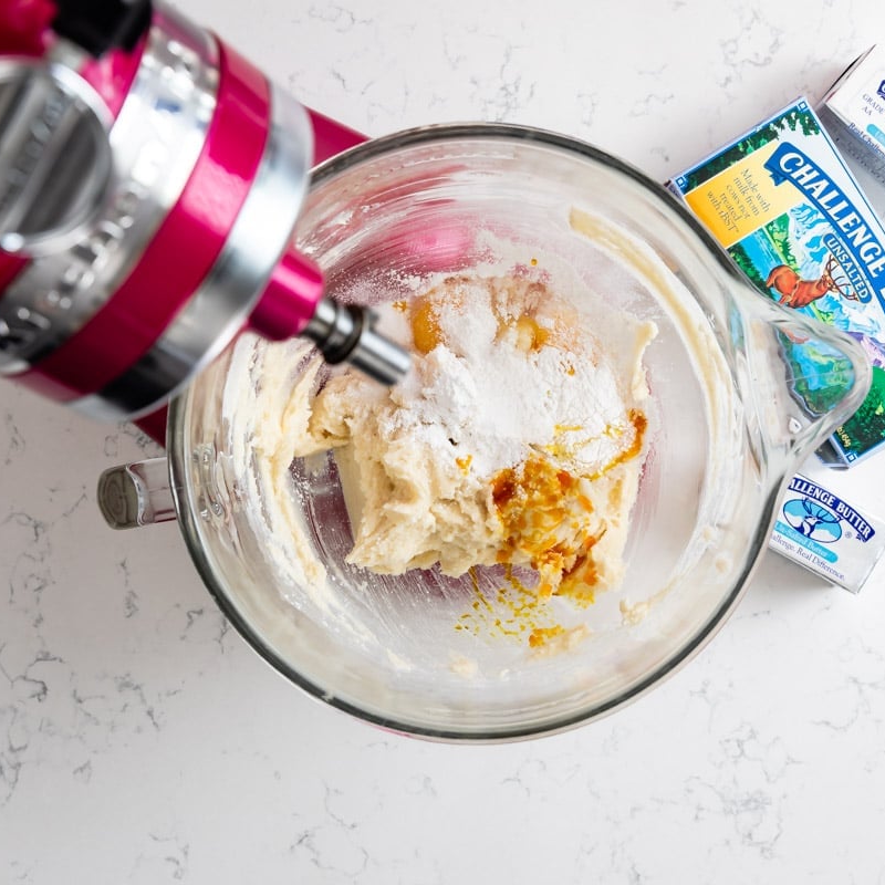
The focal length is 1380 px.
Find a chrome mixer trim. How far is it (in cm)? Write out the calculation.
Location: (124, 212)
Endpoints: (4, 372), (214, 40)
Span in the image = √((214 − 4)² + (372 − 40)²) = 393 px
Real span ≈ 11.1 cm
Distance from the camera = focal length × real span ÷ span in the image = 1380 × 11.1 ÷ 393 = 39.0 cm
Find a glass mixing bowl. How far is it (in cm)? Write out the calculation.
Location: (477, 613)
Endpoints: (249, 639), (731, 268)
Span in the image = √((731 − 249)² + (639 − 268)²) = 608 px
Real span ≈ 25.3 cm
Distance from the camera = focal length × real span ÷ span in the image = 1380 × 25.3 ÷ 608 = 57.4 cm
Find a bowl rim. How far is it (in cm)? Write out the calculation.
Location: (325, 691)
Endpoints: (437, 739), (490, 124)
Span in the image = √((490 − 437)² + (739 − 124)²) = 617 px
Real span ≈ 23.6 cm
Distance from the camera = focal length × real span ÷ span in the image = 1380 × 23.6 ÷ 617 = 52.8 cm
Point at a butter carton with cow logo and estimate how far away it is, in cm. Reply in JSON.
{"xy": [829, 273], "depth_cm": 62.4}
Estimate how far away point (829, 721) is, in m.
0.66
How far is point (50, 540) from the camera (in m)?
0.64
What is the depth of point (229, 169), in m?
0.40
